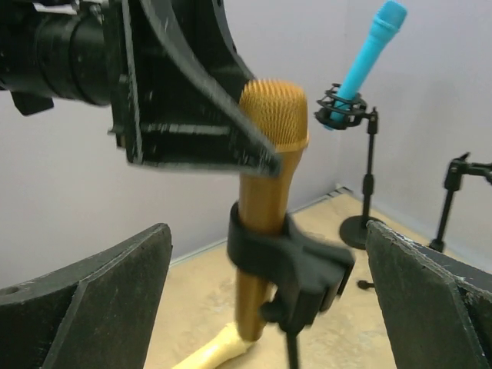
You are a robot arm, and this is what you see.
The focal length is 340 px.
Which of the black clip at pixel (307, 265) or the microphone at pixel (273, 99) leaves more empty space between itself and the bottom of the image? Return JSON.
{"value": "the microphone"}
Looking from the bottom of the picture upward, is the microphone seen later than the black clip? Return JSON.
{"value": "yes"}
